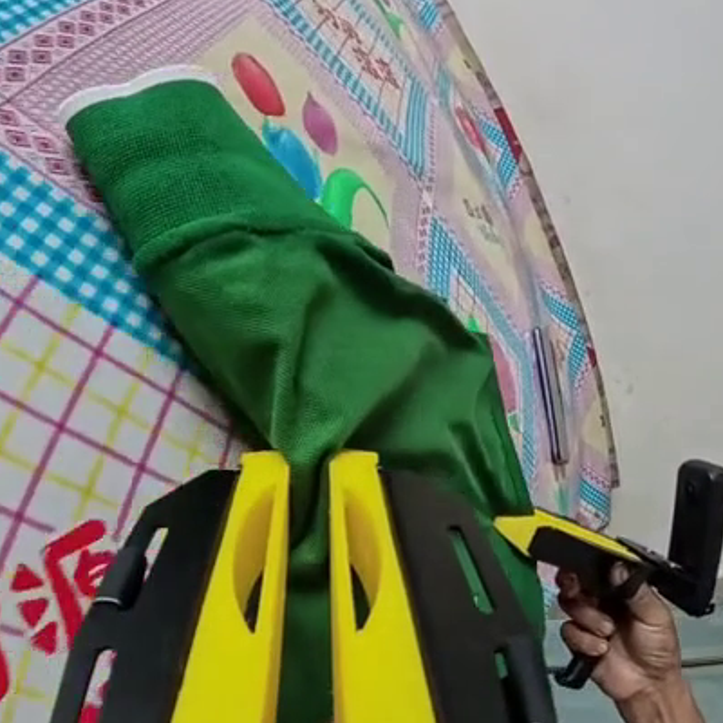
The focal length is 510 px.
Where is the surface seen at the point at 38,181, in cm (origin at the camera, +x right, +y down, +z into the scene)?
(-13.4, -8.3, 18.6)

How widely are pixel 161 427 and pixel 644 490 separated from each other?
1290 mm

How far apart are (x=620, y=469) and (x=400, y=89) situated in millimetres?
1018

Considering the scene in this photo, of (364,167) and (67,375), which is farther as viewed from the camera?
(364,167)

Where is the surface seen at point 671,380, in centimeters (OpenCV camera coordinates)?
(74.7, 1.7, 111.2)

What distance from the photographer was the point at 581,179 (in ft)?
3.844

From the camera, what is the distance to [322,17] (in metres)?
0.544

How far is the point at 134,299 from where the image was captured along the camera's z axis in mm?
211

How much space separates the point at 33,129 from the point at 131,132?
0.048 metres

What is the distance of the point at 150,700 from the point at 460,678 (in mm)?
48

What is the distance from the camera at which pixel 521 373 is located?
0.749 metres

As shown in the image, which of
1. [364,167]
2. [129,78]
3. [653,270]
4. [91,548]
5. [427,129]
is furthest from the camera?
[653,270]

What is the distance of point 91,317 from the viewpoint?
19.0 centimetres

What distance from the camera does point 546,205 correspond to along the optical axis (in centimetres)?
122.1

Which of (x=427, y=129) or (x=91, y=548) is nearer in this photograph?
(x=91, y=548)

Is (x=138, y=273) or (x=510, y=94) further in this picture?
(x=510, y=94)

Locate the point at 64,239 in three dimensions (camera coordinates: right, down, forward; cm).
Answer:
(-12.2, -5.6, 18.9)

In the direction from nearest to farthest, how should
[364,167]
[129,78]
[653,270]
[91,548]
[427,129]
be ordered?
[91,548] → [129,78] → [364,167] → [427,129] → [653,270]

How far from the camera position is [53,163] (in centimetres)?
19.4

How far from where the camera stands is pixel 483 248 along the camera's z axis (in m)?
0.760

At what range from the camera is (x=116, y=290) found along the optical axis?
0.204 meters

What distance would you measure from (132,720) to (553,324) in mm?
1183

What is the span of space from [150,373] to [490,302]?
56.8 centimetres
